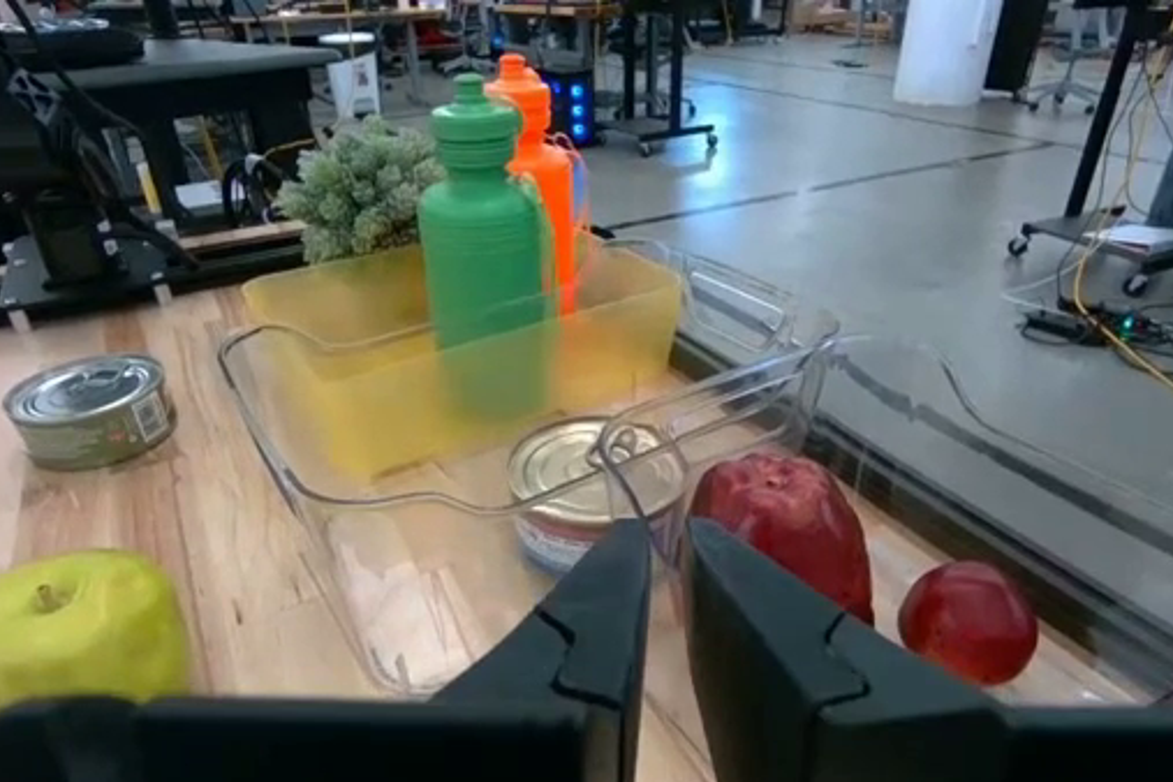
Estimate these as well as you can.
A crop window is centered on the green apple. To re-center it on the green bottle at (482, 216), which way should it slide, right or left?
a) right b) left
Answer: a)
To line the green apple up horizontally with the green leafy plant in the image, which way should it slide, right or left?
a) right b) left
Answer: a)
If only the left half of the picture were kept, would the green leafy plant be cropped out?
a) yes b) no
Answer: b)
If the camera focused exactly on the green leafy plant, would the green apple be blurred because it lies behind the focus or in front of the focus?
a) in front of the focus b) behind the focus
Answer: a)
